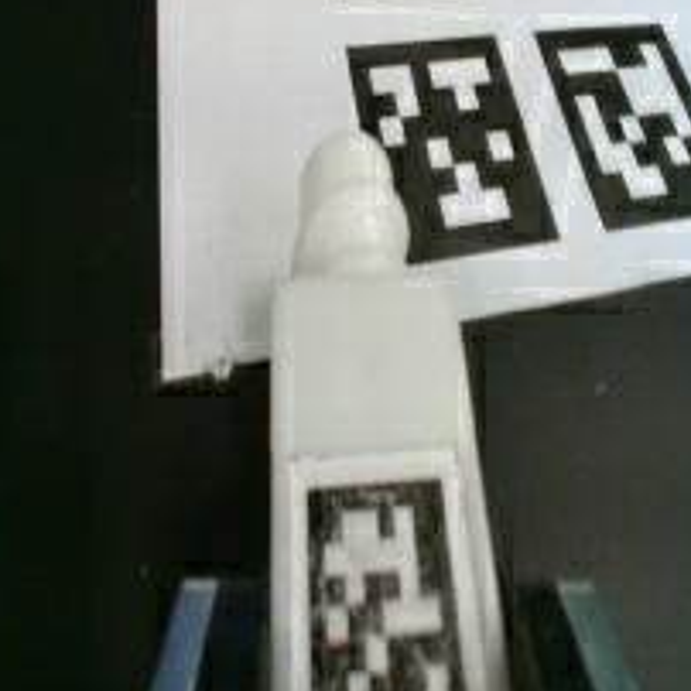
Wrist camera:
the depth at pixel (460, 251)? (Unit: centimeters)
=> Approximately 13.3 cm
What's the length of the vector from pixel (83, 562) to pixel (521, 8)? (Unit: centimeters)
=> Approximately 15.1 cm
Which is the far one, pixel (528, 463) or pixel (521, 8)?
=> Pixel (521, 8)
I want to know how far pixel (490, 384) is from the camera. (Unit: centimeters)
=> Approximately 12.1 cm
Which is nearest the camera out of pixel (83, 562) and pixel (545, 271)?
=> Pixel (83, 562)
